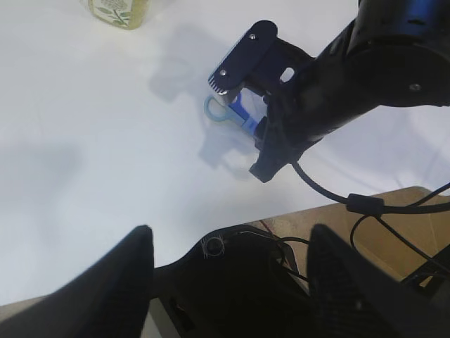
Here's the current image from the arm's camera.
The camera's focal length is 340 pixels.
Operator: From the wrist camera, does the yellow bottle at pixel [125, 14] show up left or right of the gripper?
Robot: Left.
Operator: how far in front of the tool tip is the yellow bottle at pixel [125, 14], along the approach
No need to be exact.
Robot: ~29 centimetres.
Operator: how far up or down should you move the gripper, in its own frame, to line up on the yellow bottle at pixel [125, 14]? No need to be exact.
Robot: Up: 8 centimetres.
